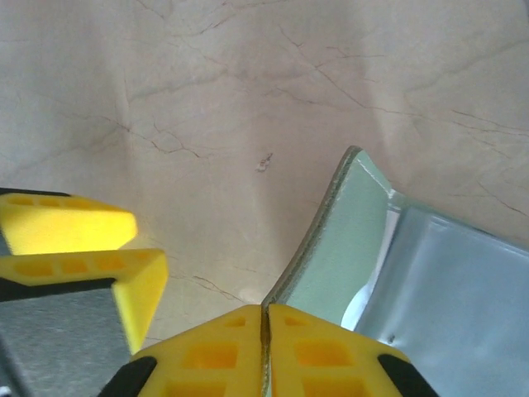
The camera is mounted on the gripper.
Input: From the tips of the fingers, how far is it to the shiny pale inner pocket at pixel 463,289?
Output: About 8.3 centimeters straight-line.
